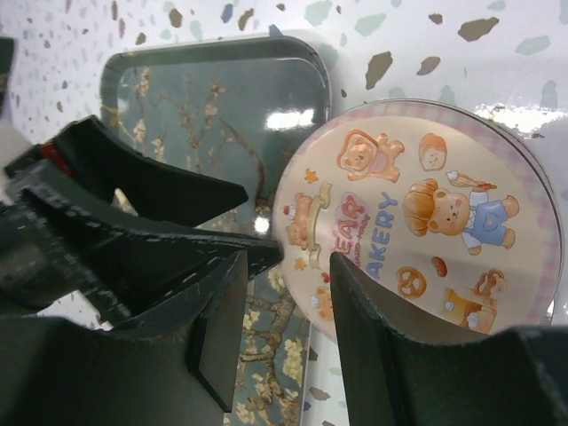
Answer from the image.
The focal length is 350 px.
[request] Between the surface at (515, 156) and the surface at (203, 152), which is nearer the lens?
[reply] The surface at (515, 156).
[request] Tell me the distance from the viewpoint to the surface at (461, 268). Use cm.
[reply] 14.6 cm.
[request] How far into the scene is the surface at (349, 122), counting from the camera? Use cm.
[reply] 16.6 cm.
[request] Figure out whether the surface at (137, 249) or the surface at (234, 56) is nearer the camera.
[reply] The surface at (137, 249).
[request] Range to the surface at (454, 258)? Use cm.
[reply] 14.7 cm.
